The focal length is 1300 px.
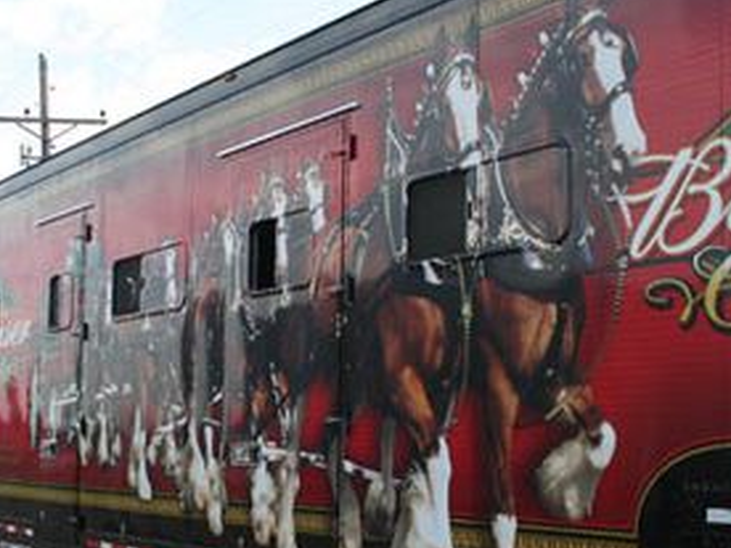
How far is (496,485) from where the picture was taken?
5.60 meters

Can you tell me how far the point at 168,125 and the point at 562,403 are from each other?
13.8ft

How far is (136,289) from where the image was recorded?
28.7 ft

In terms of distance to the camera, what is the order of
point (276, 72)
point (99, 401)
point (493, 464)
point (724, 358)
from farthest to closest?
1. point (99, 401)
2. point (276, 72)
3. point (493, 464)
4. point (724, 358)

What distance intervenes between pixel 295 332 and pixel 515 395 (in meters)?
1.76

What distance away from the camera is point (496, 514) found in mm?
5592

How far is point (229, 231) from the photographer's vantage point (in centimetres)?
773

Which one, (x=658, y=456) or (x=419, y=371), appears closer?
(x=658, y=456)

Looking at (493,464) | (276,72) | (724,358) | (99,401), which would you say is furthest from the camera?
(99,401)

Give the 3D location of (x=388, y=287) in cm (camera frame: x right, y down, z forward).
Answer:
(11, 7, 638)

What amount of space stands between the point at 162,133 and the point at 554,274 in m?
3.98

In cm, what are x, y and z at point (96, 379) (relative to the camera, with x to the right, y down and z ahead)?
(-191, 75, 914)

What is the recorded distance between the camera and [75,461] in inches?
368

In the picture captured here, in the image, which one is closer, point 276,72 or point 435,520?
point 435,520

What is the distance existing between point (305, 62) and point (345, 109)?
57 centimetres

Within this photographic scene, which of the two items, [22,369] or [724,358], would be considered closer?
[724,358]

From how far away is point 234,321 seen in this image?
7540 mm

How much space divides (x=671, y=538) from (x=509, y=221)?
160cm

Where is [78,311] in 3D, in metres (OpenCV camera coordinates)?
(-2.12, 0.27, 9.52)

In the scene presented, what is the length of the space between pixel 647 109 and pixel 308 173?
2.38 metres

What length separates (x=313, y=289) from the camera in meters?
6.90

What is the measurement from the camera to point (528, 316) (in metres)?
5.57

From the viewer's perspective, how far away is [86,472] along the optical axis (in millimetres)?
9169
